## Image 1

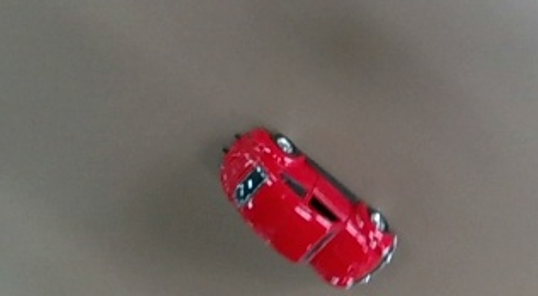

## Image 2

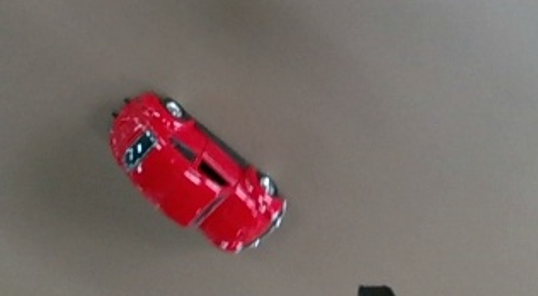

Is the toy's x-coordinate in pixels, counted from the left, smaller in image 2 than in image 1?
yes
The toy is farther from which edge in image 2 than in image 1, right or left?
right
